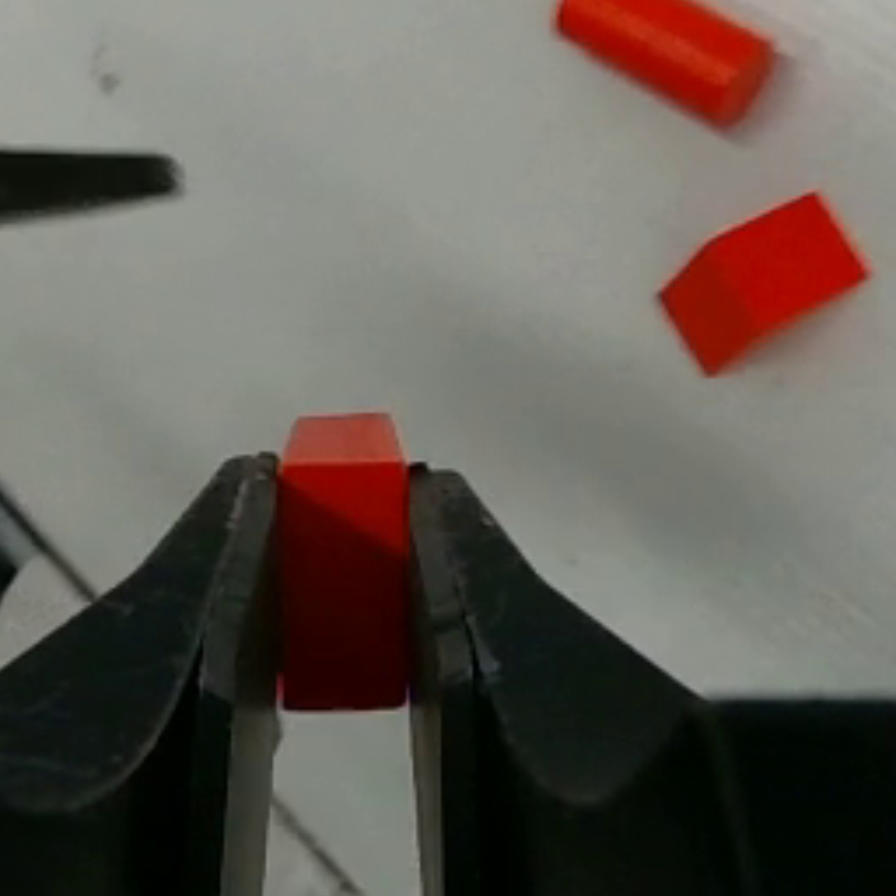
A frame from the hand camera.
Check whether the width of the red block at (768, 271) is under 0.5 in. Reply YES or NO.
NO
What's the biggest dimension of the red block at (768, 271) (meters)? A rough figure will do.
About 0.04 m
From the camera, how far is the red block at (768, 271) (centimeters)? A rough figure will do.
About 32 cm
